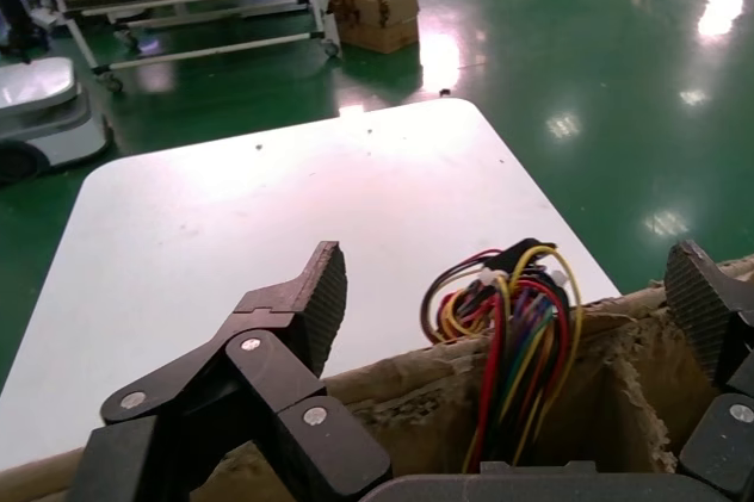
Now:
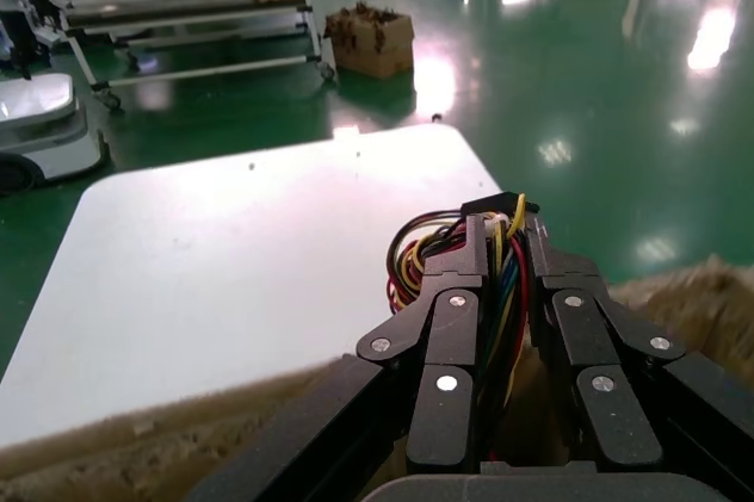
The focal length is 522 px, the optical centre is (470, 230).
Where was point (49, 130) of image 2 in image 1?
[52, 116]
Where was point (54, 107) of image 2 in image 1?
[55, 92]
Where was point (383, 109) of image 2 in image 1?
[389, 85]
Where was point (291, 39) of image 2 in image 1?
[293, 16]
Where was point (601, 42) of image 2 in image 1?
[612, 10]
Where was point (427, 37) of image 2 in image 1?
[432, 10]
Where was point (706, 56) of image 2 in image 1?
[718, 21]
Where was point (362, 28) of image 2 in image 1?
[365, 1]
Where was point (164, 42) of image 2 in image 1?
[164, 22]
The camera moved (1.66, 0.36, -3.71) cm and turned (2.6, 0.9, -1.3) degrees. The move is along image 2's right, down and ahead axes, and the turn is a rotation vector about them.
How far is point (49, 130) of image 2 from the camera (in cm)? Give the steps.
Match in image 1: (52, 116)
Lens distortion: small
With the camera's turn undone = (52, 116) rotated by (-2.6, -0.9, 1.3) degrees = (45, 130)
Shift in x = 45 - 49 = -4 px, too small to triangulate
Estimated depth ≈ 186.4 cm
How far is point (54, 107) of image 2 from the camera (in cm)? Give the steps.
Match in image 1: (55, 92)
Lens distortion: small
With the camera's turn undone = (55, 92) rotated by (-2.6, -0.9, 1.3) degrees = (49, 106)
Shift in x = 49 - 54 = -5 px, too small to triangulate
Estimated depth ≈ 181.2 cm
